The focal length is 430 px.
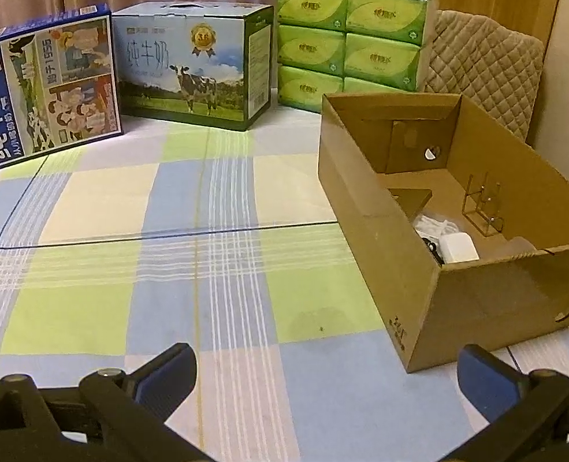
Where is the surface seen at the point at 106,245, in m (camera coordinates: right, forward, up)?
(-0.218, 0.496, -0.016)

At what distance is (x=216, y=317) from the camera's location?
415 millimetres

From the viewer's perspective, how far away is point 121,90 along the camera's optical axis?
0.747m

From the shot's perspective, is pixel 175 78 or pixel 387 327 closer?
pixel 387 327

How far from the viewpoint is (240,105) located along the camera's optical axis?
0.690 meters

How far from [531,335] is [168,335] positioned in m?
0.358

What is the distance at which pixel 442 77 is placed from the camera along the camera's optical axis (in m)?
0.843

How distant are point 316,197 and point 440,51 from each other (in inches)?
19.62

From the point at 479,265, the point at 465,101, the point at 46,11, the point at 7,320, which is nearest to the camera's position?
the point at 479,265

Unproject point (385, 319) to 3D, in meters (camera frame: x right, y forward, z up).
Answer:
(0.096, 0.399, -0.084)

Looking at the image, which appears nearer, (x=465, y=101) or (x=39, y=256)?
(x=39, y=256)

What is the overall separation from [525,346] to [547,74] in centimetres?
86.4

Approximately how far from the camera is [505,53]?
0.823 metres

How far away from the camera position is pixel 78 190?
584mm

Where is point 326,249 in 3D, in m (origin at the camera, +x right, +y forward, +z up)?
(0.048, 0.497, -0.021)

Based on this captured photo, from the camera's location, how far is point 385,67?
66.8 centimetres

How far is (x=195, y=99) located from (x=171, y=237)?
0.304 meters

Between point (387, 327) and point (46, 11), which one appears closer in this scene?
point (387, 327)

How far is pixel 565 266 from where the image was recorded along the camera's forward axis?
0.312 m

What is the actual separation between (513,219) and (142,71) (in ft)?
2.102

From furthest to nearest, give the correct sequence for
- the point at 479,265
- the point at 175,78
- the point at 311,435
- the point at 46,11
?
the point at 46,11, the point at 175,78, the point at 311,435, the point at 479,265

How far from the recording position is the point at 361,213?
0.431 metres

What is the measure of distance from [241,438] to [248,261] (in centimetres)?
21.0
